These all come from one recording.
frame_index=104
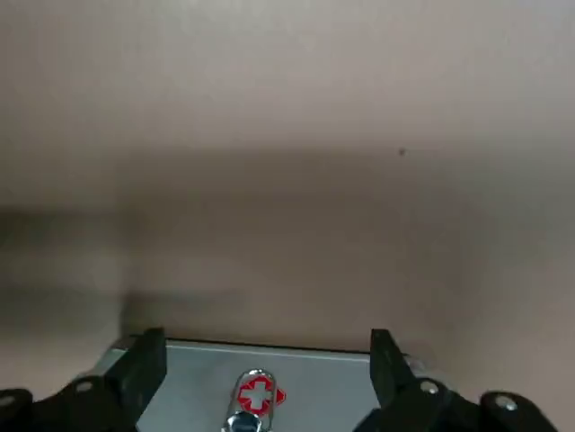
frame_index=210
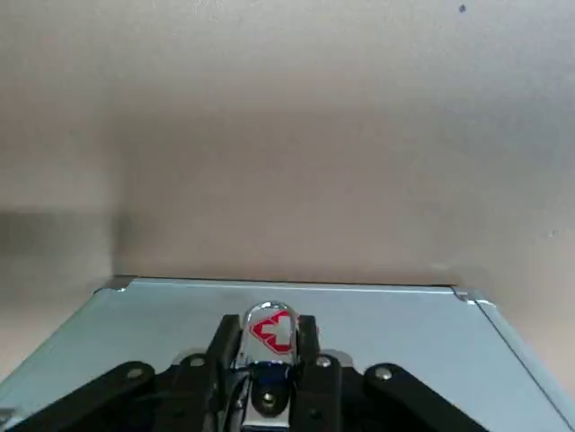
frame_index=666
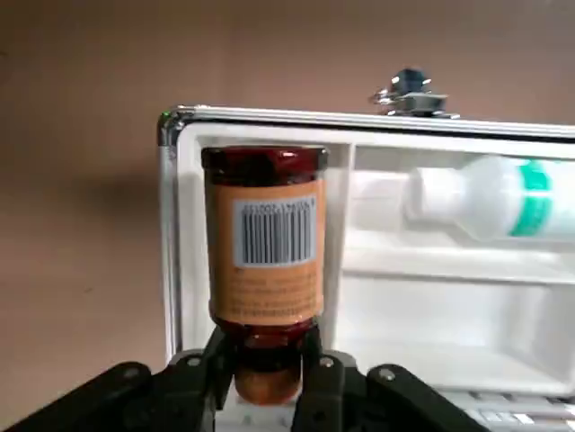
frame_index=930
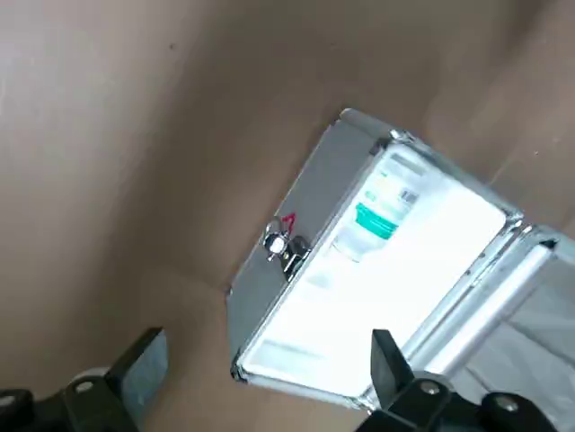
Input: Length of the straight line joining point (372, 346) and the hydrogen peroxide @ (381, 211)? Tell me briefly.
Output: About 14.2 centimetres, straight-line.
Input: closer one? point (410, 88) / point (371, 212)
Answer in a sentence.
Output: Point (371, 212) is in front.
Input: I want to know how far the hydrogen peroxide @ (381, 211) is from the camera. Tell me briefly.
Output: Roughly 26.0 centimetres.
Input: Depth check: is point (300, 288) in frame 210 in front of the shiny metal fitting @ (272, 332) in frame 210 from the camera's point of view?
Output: no
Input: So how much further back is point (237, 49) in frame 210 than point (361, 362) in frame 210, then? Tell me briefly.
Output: 2.4 centimetres behind.
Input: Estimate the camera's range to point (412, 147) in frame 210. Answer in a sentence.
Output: It's about 19.6 centimetres away.
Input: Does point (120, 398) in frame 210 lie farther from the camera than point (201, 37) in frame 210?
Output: no
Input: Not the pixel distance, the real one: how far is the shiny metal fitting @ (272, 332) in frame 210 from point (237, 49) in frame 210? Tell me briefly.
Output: Straight line: 14.6 centimetres.
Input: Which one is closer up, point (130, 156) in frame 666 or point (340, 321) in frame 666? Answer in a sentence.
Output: Pretty sure it's point (340, 321) in frame 666.
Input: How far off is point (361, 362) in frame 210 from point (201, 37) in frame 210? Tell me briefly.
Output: roughly 18.1 centimetres
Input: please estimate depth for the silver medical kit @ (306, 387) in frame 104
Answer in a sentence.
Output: The silver medical kit @ (306, 387) in frame 104 sits about 23.6 centimetres away.
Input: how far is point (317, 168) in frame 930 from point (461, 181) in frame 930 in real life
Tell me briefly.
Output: Around 12.0 centimetres, point to point.
